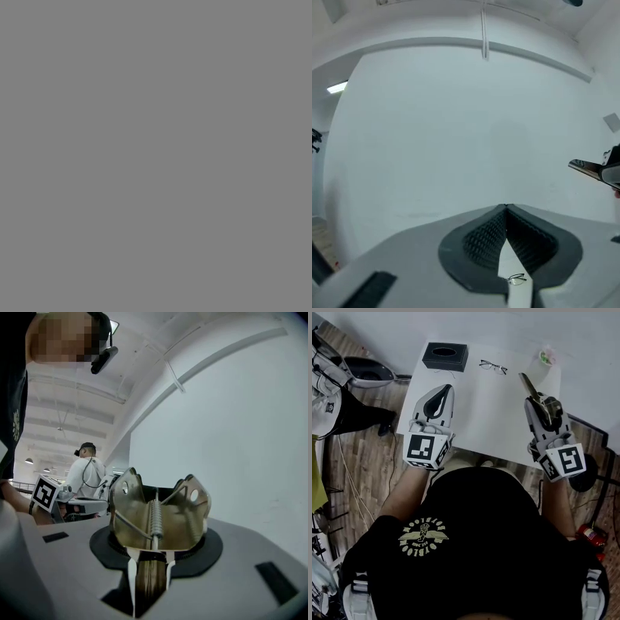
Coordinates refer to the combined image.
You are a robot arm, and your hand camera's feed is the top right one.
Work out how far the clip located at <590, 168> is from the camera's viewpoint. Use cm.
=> Estimated at 14.5 centimeters.
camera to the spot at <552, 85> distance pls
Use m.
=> It's roughly 0.669 meters from the lens.
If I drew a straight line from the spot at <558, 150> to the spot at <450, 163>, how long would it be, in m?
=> I'd say 0.623 meters.
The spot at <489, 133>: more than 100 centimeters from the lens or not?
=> no
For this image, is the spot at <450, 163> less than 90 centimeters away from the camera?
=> yes
